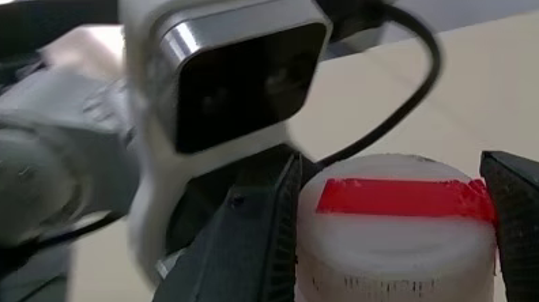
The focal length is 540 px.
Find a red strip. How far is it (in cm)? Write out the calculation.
Pixel: (415, 199)
Endpoints: (322, 192), (491, 201)
Size in the image = √((491 − 322)² + (201 − 192)²) = 169 px
Real size ≈ 3.0 cm
Distance = focal length × real size / size in the image = 540 × 3.0 / 169 = 9.6 cm
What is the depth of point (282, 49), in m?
0.14
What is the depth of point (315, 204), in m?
0.10
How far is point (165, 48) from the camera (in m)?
0.13
